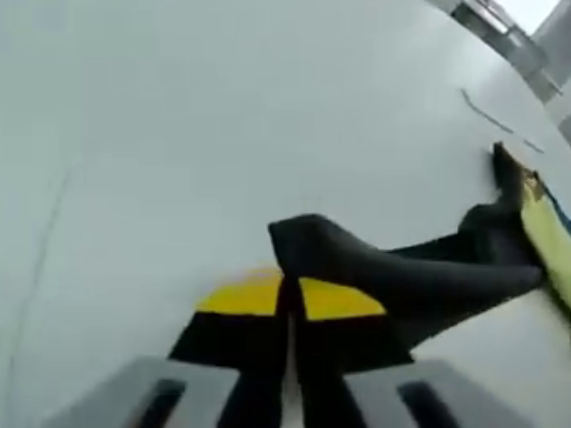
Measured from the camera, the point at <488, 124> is 0.470 meters away.
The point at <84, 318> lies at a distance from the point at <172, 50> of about 0.185 meters.
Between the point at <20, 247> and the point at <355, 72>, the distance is 0.323 meters.
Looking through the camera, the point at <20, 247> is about 0.116 meters away.
